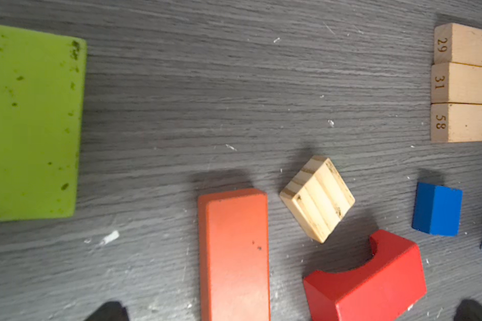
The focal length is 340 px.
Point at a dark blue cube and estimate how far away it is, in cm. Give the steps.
Location: (439, 200)
Endpoints: (415, 206), (460, 213)
Apparent size = √((460 - 415)² + (213 - 206)²) = 46 px
True size ≈ 3.0 cm
Depth = focal length · true size / apparent size = 340 · 3.0 / 46 = 22.2 cm
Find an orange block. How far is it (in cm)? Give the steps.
Location: (234, 258)
Endpoints: (200, 268), (268, 266)
Apparent size = √((268 - 200)² + (268 - 266)²) = 68 px
True size ≈ 3.1 cm
Depth = focal length · true size / apparent size = 340 · 3.1 / 68 = 15.5 cm
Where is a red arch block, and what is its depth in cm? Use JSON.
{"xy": [357, 300], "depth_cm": 16.9}
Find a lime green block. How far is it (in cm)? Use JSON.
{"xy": [23, 164], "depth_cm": 11.5}
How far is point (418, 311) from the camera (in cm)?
23.4
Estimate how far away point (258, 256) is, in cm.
15.7
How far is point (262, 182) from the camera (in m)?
0.175
